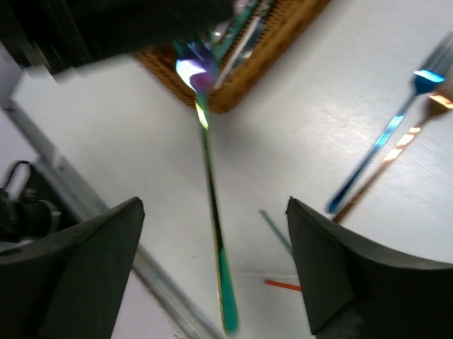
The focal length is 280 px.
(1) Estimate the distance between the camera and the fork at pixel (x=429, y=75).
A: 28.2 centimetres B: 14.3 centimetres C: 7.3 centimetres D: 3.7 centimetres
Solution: A
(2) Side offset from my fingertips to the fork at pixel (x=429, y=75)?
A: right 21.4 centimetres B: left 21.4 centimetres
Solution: A
